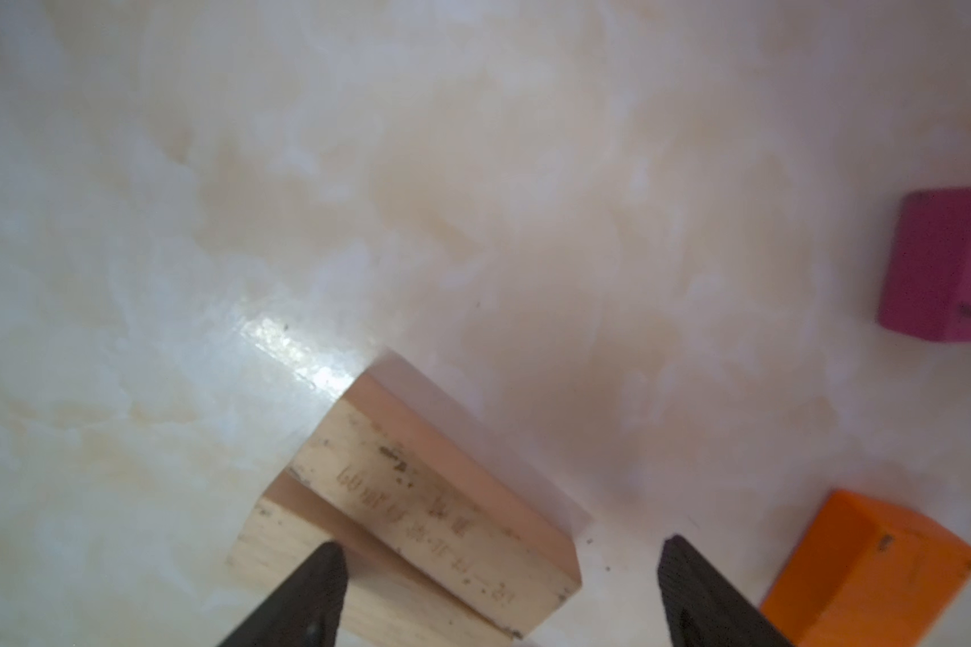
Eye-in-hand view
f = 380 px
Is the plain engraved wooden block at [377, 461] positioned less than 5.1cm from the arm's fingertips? yep
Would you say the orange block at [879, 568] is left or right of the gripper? right
